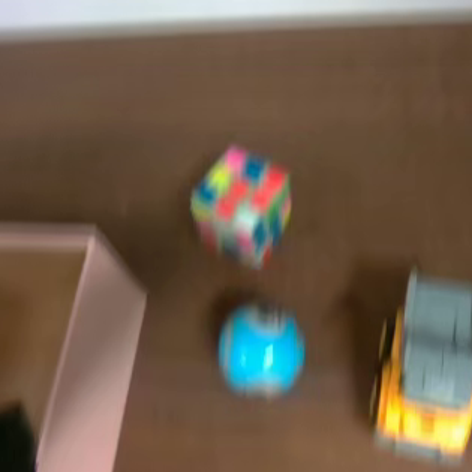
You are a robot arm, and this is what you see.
the puzzle cube at (240, 204) real width: 7 cm
the blue ball at (261, 339) real width: 5 cm
direct distance the puzzle cube at (240, 204)–the blue ball at (261, 339): 10 cm
range to the puzzle cube at (240, 204): 36 cm
the blue ball at (261, 339) distance to camera: 31 cm
